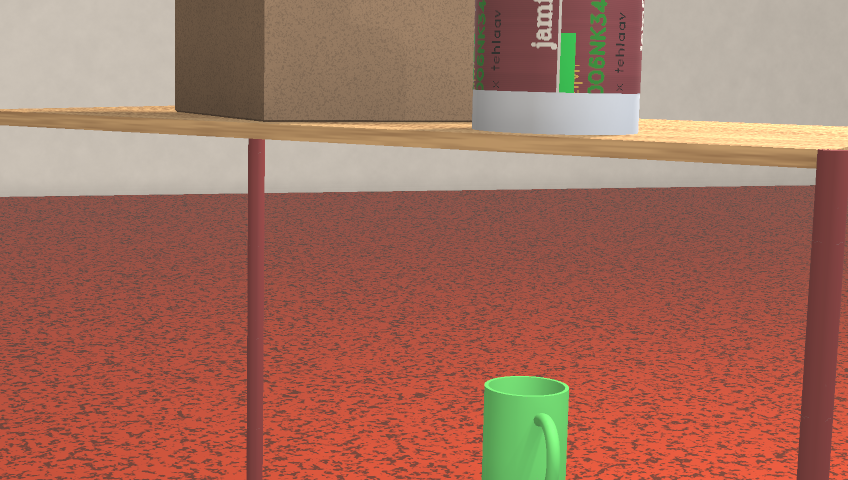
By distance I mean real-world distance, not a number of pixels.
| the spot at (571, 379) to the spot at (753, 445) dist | 27.8 cm |
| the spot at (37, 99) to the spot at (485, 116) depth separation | 270.8 cm |
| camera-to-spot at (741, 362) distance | 151.3 cm |
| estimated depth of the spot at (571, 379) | 140.8 cm |
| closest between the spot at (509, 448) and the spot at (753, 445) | The spot at (509, 448) |
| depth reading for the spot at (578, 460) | 111.3 cm |
